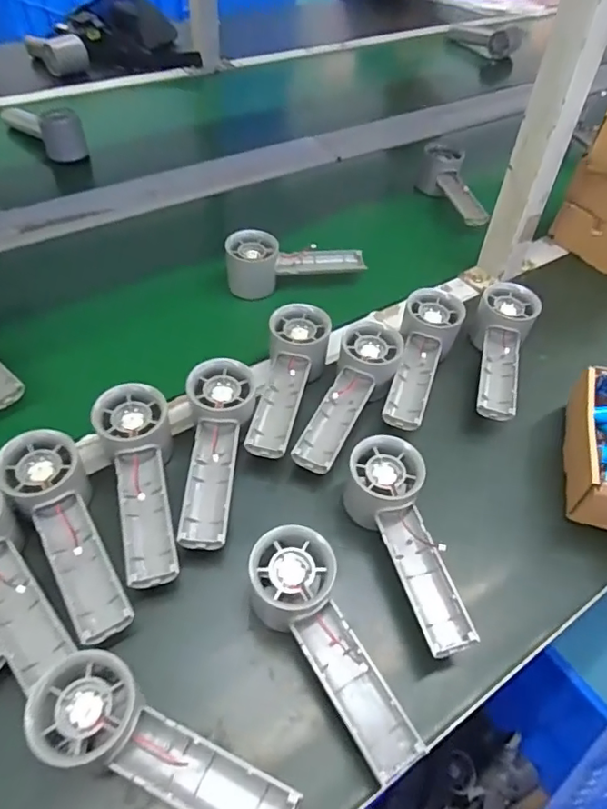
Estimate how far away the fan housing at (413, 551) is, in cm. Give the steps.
Endpoints: (368, 437), (439, 660)
Real size ≈ 17.1 cm
Size in the image = √((439 − 368)² + (660 − 437)²) = 234 px
Focal length ≈ 550 px
Distance from the camera = focal length × real size ÷ size in the image = 550 × 17.1 ÷ 234 = 40.2 cm
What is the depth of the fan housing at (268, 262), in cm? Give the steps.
Endpoints: (226, 266), (366, 266)
Real size ≈ 15.9 cm
Size in the image = 366 − 226 = 140 px
Distance from the camera = focal length × real size ÷ size in the image = 550 × 15.9 ÷ 140 = 62.5 cm
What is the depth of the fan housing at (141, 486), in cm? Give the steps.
Endpoints: (122, 384), (167, 584)
Real size ≈ 15.6 cm
Size in the image = √((167 − 122)² + (584 − 384)²) = 205 px
Distance from the camera = focal length × real size ÷ size in the image = 550 × 15.6 ÷ 205 = 41.9 cm
